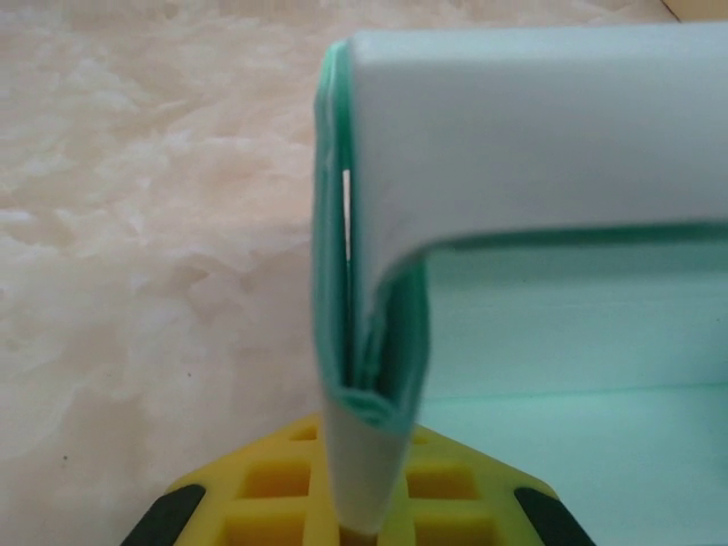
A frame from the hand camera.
Is it the case that pixel (x=158, y=54) is closer to the camera than pixel (x=307, y=362)? (yes/no)
No.
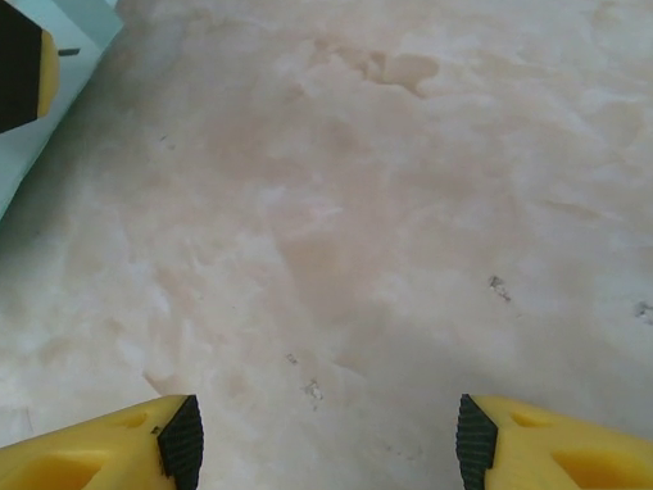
Is it the case that pixel (x=51, y=137) is closer to the camera than pixel (x=25, y=5)? (yes/no)
Yes.
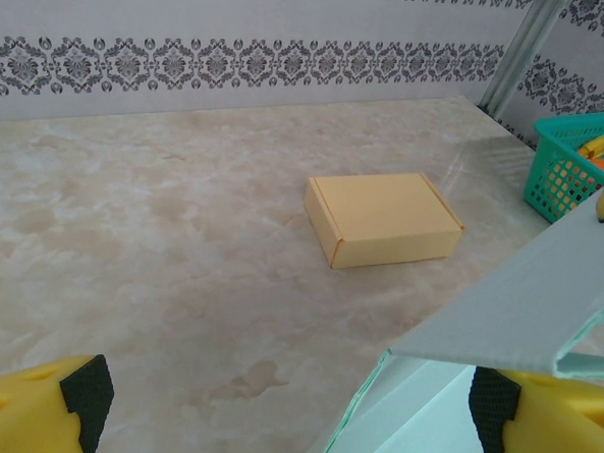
Is it the case that pixel (x=596, y=409) is closer to the camera than pixel (x=64, y=241)? (yes/no)
Yes.
